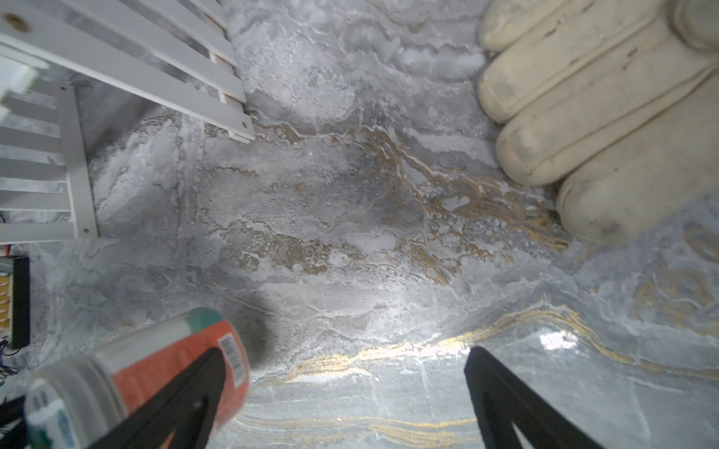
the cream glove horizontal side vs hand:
right
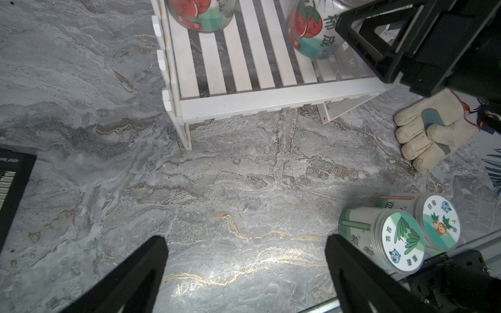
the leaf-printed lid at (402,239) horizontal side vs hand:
right
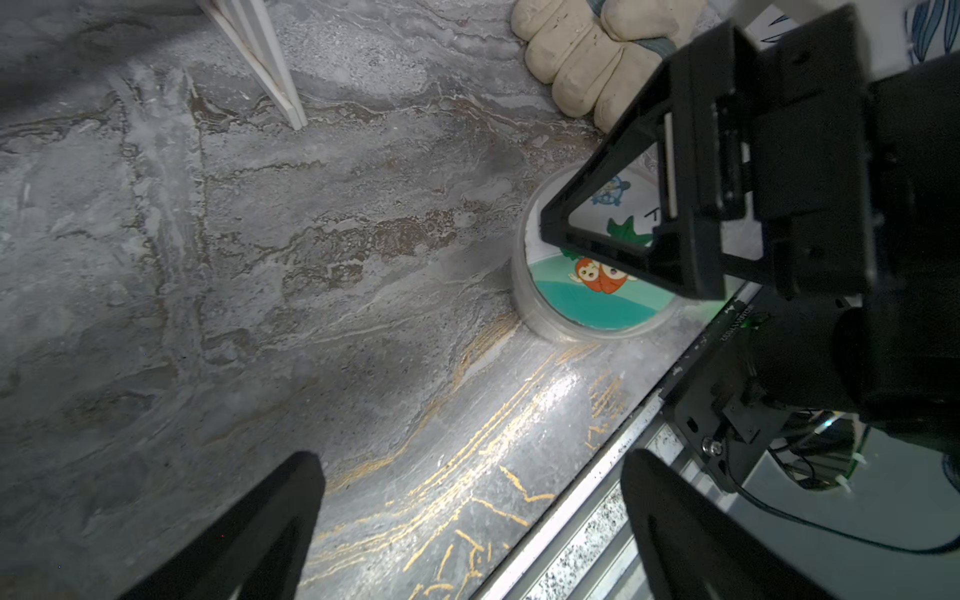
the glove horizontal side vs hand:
right
